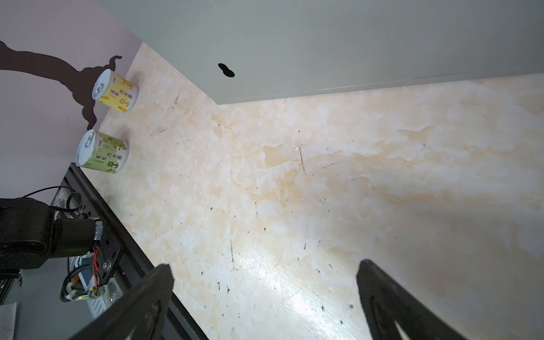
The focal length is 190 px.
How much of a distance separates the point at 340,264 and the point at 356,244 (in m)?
0.024

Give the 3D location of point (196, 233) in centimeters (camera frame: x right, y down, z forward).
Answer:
(-10.9, 8.5, 27.5)

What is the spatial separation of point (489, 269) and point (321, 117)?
0.181m

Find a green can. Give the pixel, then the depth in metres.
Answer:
[101, 153], 0.368 metres

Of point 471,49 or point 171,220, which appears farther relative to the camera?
point 171,220

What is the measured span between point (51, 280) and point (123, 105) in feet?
1.320

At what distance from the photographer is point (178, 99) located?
37.5 centimetres

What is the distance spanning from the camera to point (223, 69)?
22.5cm

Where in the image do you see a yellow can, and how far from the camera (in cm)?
(115,91), 41.6 cm

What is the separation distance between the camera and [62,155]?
518 millimetres

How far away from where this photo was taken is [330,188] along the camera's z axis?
21.0cm

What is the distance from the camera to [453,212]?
0.540 ft

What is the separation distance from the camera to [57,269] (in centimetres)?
41.9

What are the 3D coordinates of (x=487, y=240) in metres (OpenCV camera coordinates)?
(0.161, 0.049, 0.153)

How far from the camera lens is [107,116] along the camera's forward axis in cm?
50.4

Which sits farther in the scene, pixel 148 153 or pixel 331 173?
pixel 148 153

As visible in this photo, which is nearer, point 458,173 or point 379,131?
point 458,173

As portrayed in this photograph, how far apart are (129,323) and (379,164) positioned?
0.685 ft

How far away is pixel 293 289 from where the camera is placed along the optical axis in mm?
203
